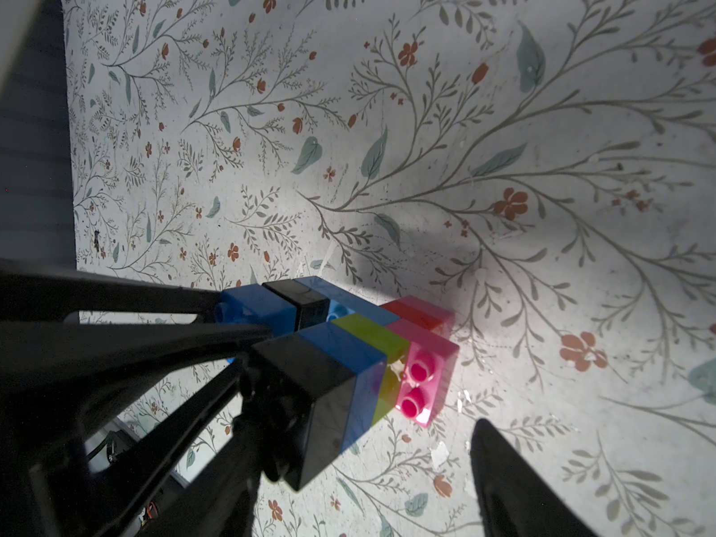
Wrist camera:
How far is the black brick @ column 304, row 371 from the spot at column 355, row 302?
Approx. 68 millimetres
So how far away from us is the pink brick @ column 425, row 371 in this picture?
Approx. 122 millimetres
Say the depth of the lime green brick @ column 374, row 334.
Approx. 122 millimetres
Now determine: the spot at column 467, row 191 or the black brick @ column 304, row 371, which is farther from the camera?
The spot at column 467, row 191
